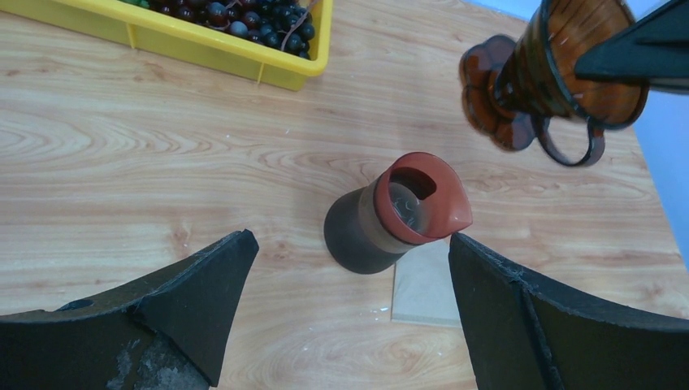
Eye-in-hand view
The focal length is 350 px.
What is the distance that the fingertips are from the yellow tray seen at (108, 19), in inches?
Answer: about 13.1 inches
